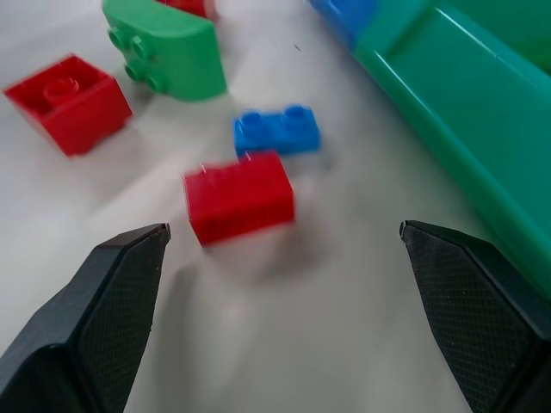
**How far do you reckon pixel 297,99 is from the red block at 238,195? Use a full sentence.**
A straight line from pixel 297,99 to the red block at 238,195 would be 69 mm long.

**Depth of the red block at 238,195 from the viewer? Use a full sentence.**
The depth of the red block at 238,195 is 104 mm.

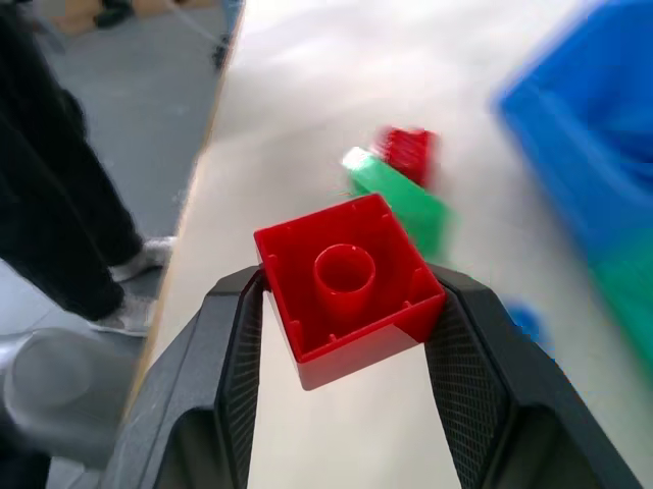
**How far do you reckon pixel 291,248 is from pixel 221,114? Use a full sentence.**
A straight line from pixel 291,248 to pixel 221,114 would be 249 mm long.

**Depth of pixel 223,172 from the viewer? Use a full sentence.**
The depth of pixel 223,172 is 266 mm.

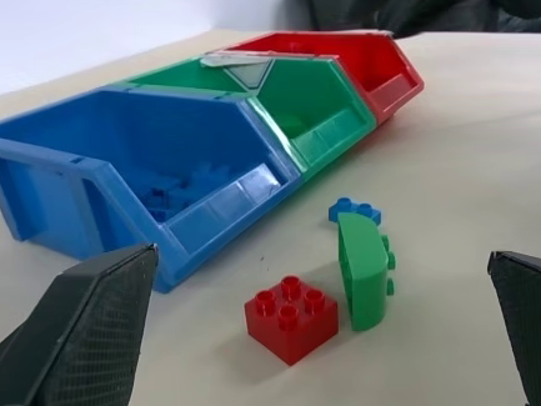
**How far do you reckon pixel 307,400 is from the loose red block at 291,317? Use a full sentence.**
A straight line from pixel 307,400 to the loose red block at 291,317 would be 34 mm long.

**Depth of the loose red block at 291,317 from the viewer? Use a full sentence.**
The depth of the loose red block at 291,317 is 207 mm.

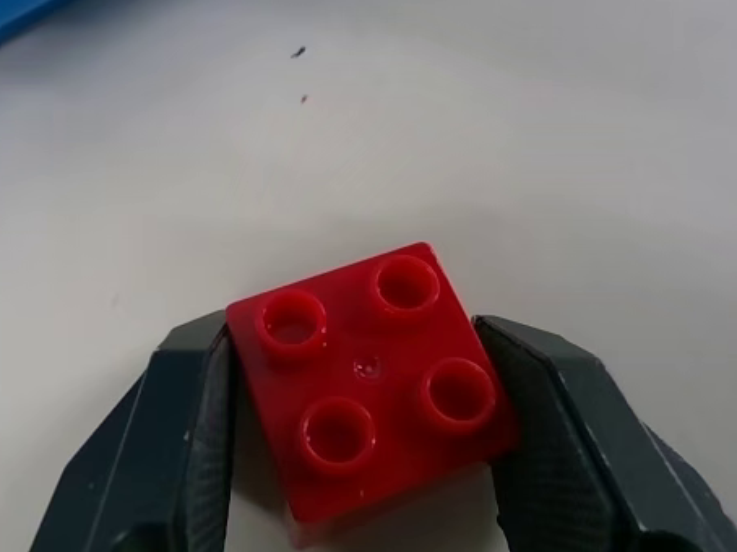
**How far do you reckon pixel 224,346 is from the small red block at 369,385? Use a full sentence.**
A straight line from pixel 224,346 to the small red block at 369,385 would be 21 mm long.

**Depth of the small red block at 369,385 from the viewer? Use a full sentence.**
The depth of the small red block at 369,385 is 86 mm.

